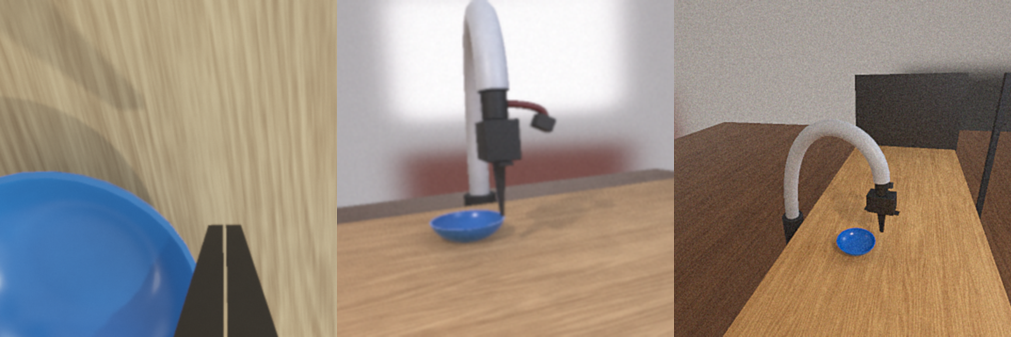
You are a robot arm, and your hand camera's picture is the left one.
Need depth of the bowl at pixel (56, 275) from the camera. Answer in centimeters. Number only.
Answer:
22.8
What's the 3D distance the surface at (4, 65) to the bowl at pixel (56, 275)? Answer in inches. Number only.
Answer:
4.6
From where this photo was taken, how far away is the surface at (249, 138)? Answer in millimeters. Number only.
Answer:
193
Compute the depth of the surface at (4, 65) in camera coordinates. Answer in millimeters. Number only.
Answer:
195
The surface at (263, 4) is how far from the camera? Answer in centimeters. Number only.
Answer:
17.2
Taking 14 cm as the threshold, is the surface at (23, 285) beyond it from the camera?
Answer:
yes
